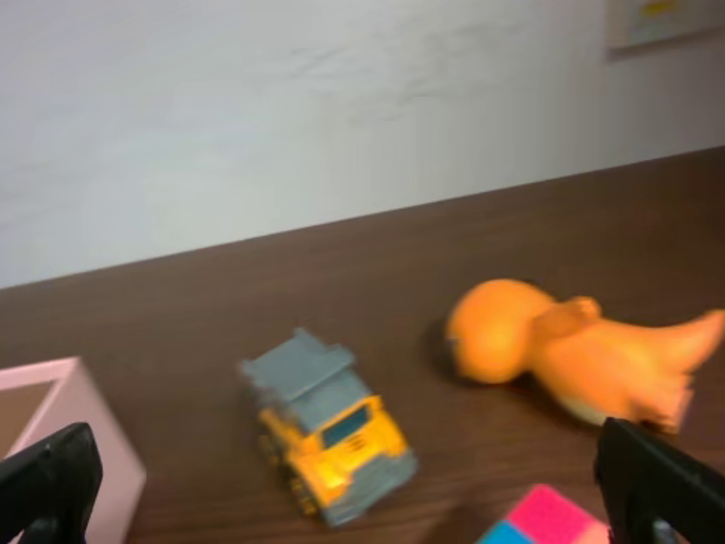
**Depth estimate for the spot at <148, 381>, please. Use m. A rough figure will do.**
Approx. 0.40 m.

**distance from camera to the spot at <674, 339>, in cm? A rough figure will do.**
Approx. 27 cm.

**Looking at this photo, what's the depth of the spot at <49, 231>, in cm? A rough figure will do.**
Approx. 61 cm.

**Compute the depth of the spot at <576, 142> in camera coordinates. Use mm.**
Approx. 629 mm.

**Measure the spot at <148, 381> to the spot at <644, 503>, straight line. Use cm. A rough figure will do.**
Approx. 39 cm.

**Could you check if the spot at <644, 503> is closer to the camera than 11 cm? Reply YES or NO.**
YES.

